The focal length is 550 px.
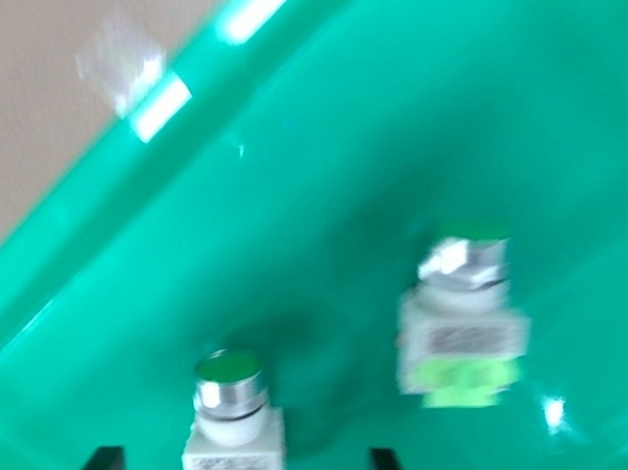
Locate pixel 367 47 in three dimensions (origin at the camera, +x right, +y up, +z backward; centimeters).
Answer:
(1.8, 6.2, -18.7)

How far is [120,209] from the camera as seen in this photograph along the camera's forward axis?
0.623 ft

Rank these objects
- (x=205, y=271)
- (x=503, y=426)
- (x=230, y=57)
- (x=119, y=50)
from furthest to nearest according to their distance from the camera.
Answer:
(x=503, y=426) → (x=205, y=271) → (x=119, y=50) → (x=230, y=57)

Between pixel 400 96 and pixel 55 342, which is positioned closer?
pixel 400 96

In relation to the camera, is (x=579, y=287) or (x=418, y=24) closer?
(x=418, y=24)

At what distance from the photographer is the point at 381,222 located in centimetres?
20.7

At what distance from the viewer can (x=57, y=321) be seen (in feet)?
0.694

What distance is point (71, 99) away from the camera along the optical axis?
0.189 metres

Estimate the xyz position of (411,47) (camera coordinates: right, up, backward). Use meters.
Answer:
(0.032, 0.062, -0.188)

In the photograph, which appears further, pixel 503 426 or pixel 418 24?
pixel 503 426

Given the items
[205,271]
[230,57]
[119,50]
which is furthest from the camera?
[205,271]

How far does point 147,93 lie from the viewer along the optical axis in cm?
16.1

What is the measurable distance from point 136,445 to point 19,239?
110 millimetres

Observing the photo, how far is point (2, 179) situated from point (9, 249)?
3.8 cm

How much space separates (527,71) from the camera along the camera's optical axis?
0.192m

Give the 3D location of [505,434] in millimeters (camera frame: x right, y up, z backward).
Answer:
(84, -87, -240)

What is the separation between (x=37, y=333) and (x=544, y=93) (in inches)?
8.31

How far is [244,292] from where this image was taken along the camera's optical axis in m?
0.212

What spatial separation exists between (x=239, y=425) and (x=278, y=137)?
10.5 centimetres

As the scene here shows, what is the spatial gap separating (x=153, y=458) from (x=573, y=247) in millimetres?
196

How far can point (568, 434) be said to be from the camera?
24.2 centimetres

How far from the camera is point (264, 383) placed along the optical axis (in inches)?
8.88

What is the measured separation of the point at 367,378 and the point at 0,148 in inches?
6.61
